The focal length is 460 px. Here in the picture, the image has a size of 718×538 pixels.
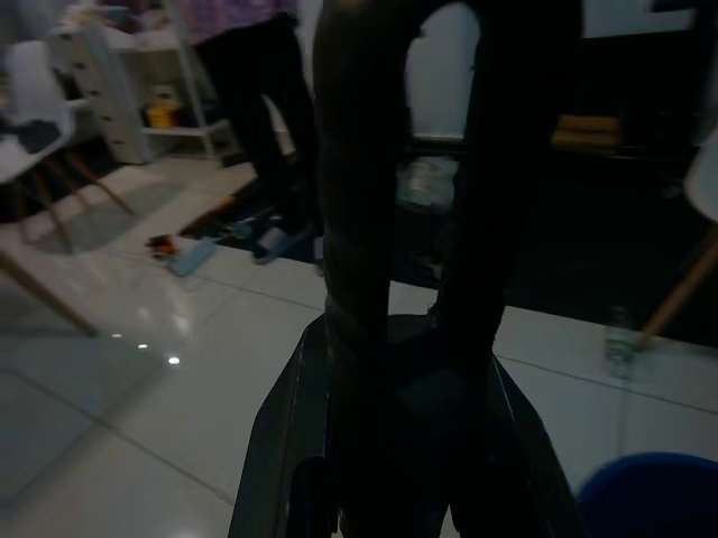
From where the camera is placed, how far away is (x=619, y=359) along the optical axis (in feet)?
3.37

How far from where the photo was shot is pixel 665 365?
0.99m

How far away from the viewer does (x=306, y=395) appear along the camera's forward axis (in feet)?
0.23

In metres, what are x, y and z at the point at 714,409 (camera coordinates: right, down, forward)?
(0.715, 0.286, 0.904)

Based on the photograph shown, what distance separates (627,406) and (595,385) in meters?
0.07

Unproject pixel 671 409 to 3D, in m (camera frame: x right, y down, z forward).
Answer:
(0.640, 0.291, 0.920)

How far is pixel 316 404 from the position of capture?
0.07 m

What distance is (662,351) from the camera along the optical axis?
101.7 centimetres

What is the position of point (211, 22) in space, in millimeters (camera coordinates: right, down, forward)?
(-417, -689, 1259)

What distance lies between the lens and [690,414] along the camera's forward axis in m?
0.91

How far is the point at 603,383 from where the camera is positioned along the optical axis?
0.99 m

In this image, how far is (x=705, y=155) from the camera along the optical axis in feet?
3.16

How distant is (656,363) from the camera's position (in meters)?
1.00
